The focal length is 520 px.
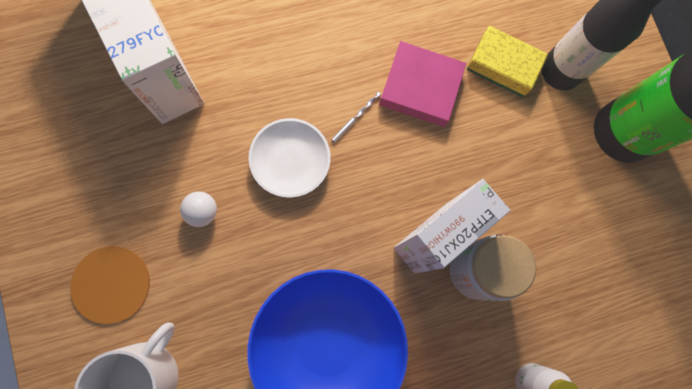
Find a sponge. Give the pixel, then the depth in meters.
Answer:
[507, 62], 0.683 meters

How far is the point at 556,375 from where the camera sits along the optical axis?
0.576 metres

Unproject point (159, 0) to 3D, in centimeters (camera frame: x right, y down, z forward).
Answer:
(-25.1, -26.2, 70.6)

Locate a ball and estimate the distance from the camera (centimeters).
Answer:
(198,209), 61.6 centimeters

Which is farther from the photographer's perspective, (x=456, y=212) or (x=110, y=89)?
(x=110, y=89)

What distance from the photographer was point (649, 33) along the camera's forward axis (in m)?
0.738

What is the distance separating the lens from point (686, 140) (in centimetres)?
59.6

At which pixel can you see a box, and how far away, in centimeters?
(452, 228), 51.2 centimeters

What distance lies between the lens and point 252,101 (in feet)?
2.255

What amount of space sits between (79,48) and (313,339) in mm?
484

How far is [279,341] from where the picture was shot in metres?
0.624

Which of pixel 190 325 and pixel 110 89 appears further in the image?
pixel 110 89

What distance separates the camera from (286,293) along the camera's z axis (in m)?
0.613

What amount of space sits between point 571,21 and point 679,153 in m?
0.231

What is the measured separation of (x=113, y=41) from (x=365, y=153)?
0.319 m

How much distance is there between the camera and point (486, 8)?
73.1 centimetres

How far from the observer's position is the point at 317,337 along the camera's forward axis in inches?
24.94

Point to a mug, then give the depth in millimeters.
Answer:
(131,369), 615 millimeters

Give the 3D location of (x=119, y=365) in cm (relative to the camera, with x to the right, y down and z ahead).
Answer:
(-26.6, 20.1, 61.5)

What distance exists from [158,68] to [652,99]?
538 millimetres

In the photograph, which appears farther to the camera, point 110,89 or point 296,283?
point 110,89
